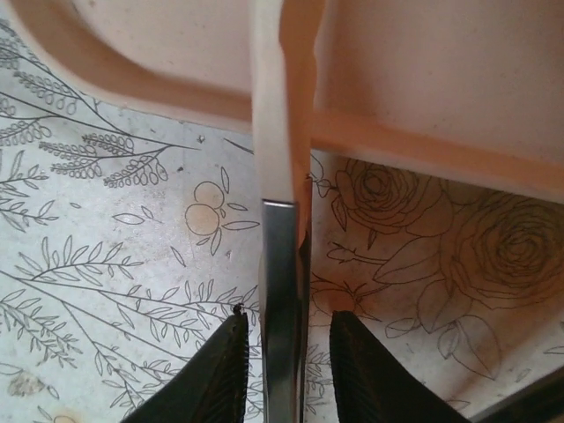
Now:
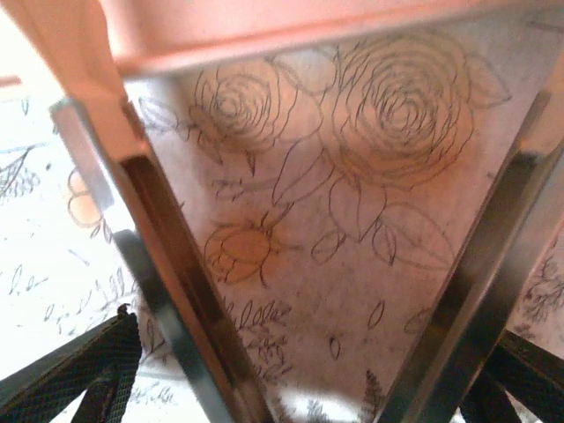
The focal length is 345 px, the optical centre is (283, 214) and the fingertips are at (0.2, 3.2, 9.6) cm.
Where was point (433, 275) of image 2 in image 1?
[474, 378]
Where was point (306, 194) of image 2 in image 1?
[405, 281]
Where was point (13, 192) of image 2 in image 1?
[138, 178]
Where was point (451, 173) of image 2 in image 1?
[532, 310]
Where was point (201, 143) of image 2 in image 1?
[335, 204]
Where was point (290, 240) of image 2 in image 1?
[373, 311]
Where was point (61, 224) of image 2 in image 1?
[173, 222]
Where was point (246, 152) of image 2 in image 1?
[371, 228]
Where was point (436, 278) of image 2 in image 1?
[476, 381]
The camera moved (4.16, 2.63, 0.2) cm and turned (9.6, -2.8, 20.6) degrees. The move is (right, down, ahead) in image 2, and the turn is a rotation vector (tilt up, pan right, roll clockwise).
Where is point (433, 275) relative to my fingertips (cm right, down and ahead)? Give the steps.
In image 1: (474, 378)
Lens distortion: small
Without the rotation = (474, 378) rotated by (-9.6, 2.8, -20.6) degrees = (576, 367)
Parallax in x = 576 − 433 = 143 px
Pixels from centre = 576 − 283 = 293 px
Depth = (focal length × move right − pixels from centre × move ahead) / parallax = (345 × 4.16 − 293 × 0.2) / 143 = (1435.2 − 58.6) / 143 = 1376.6 / 143 = 9.6 cm
Right of the camera = (x − centre x) × depth / focal length = (433 − 283) × 9.6 / 345 = 4.2 cm
Down from the camera = (y − centre y) × depth / focal length = (275 − 214) × 9.6 / 345 = 1.7 cm
Offset = (right, down, depth) − fingertips = (4.2, 1.7, 9.6) − (0.2, 3.2, 9.6) = (4.0, -1.5, 0.0) cm
Would the fingertips close on that exact spot? maybe
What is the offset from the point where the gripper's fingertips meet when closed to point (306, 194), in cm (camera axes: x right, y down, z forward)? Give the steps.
In image 1: (405, 281)
Lens distortion: small
Without the rotation = (405, 281) rotated by (-9.6, 2.8, -20.6) degrees = (456, 290)
Parallax in x = 456 − 306 = 150 px
Pixels from centre = 456 − 283 = 173 px
Depth = (focal length × move right − pixels from centre × move ahead) / parallax = (345 × 4.16 − 173 × 0.2) / 150 = (1435.2 − 34.6) / 150 = 1400.6 / 150 = 9.3 cm
Right of the camera = (x − centre x) × depth / focal length = (306 − 283) × 9.3 / 345 = 0.6 cm
Down from the camera = (y − centre y) × depth / focal length = (194 − 214) × 9.3 / 345 = -0.5 cm
Offset = (right, down, depth) − fingertips = (0.6, -0.5, 9.3) − (0.2, 3.2, 9.6) = (0.4, -3.7, -0.3) cm
Would the fingertips close on that exact spot? no
